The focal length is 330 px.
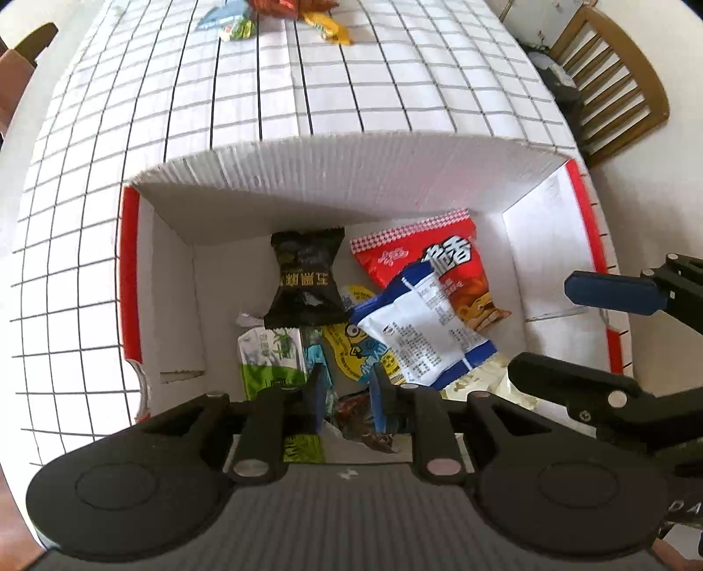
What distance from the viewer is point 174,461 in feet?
0.188

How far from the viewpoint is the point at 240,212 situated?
20.6 cm

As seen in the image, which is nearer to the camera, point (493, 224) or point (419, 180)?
point (419, 180)

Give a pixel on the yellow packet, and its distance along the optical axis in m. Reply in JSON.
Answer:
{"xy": [352, 352], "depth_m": 0.227}

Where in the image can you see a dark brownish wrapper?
[365, 417]

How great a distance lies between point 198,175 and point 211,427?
135mm

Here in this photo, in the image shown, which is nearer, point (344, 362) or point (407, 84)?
point (344, 362)

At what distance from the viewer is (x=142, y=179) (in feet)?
0.467

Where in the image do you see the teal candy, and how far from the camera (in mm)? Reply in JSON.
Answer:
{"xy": [314, 352], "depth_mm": 227}

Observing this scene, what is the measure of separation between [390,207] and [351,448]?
0.184m

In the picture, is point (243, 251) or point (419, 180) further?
point (243, 251)

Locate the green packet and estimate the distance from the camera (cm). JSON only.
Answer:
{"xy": [270, 358], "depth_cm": 21.6}

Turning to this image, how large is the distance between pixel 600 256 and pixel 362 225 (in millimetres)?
180

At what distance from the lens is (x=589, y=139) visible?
72.9 centimetres

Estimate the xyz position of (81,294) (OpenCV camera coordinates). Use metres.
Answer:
(-0.241, 0.002, 0.226)

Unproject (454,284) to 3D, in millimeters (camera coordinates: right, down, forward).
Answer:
(76, -5, 226)

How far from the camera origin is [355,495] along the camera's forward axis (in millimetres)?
53

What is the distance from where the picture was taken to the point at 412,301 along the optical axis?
0.207 meters

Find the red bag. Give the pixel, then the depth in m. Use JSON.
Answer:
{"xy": [422, 259], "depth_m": 0.231}

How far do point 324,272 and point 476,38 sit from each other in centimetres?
41.3

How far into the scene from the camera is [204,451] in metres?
0.066

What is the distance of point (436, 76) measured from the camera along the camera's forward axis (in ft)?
1.004

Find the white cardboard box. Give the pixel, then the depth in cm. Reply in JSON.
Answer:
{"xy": [334, 185], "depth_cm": 19.7}
